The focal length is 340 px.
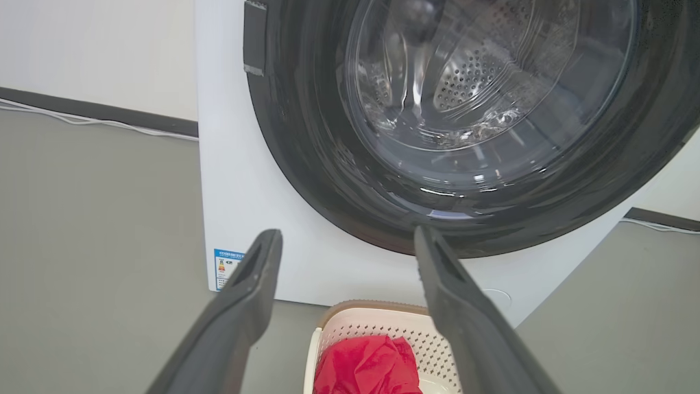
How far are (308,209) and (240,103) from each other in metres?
0.180

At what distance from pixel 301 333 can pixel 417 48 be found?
0.514 metres

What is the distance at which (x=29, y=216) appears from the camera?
0.720 metres

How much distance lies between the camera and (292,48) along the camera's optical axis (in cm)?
35.8

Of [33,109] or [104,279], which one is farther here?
[33,109]

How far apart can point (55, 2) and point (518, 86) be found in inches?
48.91

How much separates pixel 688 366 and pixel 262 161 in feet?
3.805

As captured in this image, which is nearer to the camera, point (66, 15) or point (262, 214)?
point (262, 214)

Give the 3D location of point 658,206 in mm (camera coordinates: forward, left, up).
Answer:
(1261, -1205, -37)

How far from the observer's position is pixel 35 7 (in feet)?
3.119

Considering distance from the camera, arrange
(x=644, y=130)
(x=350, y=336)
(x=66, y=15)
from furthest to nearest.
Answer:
(x=66, y=15)
(x=350, y=336)
(x=644, y=130)

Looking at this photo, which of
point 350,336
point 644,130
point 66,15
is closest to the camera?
point 644,130

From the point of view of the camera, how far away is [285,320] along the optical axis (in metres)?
0.634

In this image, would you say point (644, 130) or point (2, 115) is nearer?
point (644, 130)

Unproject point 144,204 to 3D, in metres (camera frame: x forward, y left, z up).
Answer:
(0.840, 0.517, -0.020)

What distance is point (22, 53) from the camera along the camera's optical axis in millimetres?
1030

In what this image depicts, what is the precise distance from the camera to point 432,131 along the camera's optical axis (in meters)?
0.474

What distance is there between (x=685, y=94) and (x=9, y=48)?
1612 millimetres

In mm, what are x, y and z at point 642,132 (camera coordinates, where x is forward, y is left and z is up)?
(393, -350, 78)

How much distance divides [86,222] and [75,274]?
6.23 inches

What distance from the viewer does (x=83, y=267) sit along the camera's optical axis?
653 mm

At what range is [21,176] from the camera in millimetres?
811

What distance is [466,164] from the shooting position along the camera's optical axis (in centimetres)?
48.8
